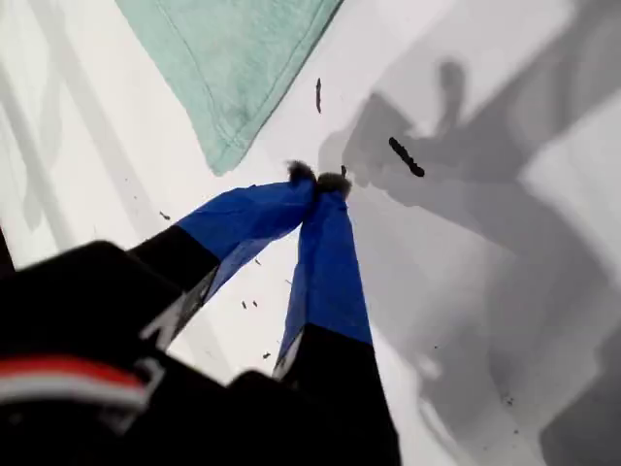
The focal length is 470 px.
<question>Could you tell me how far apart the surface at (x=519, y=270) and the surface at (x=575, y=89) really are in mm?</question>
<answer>~54 mm</answer>
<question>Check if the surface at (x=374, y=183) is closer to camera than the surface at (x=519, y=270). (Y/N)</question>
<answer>N.</answer>
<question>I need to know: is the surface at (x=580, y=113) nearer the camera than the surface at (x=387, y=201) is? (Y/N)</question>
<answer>Y.</answer>
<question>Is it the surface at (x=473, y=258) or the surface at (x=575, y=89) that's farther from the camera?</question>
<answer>The surface at (x=473, y=258) is the more distant one.</answer>
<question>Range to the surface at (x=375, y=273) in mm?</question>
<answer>Close to 185 mm.</answer>
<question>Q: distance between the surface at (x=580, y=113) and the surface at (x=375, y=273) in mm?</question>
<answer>roughly 89 mm</answer>
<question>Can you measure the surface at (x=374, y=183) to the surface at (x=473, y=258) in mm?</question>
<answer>Around 44 mm.</answer>
